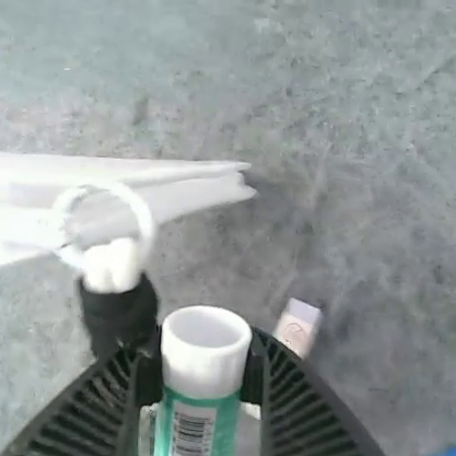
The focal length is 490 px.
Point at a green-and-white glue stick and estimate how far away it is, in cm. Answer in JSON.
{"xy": [196, 428], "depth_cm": 12.1}
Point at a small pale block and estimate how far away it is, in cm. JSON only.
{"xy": [296, 326], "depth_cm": 24.8}
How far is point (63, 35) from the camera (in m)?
0.480
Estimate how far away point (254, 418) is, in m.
0.252
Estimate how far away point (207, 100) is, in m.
0.369
